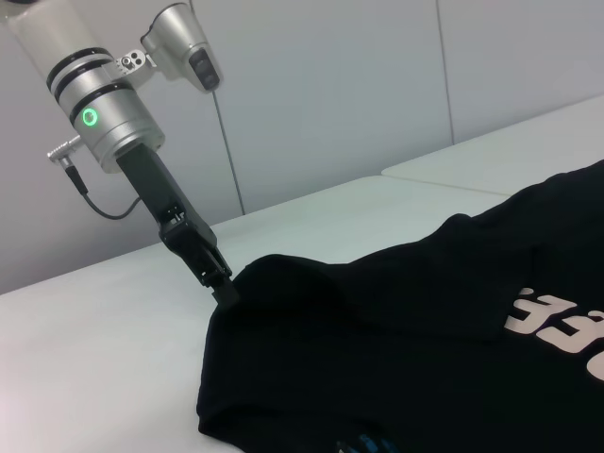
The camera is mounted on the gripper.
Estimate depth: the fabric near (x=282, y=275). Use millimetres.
457
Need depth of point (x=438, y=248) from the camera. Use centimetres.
53
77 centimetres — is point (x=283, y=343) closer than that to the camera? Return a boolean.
true
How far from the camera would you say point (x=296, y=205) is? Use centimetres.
83
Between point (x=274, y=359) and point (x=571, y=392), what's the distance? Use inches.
7
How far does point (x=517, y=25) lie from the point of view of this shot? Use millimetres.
1013
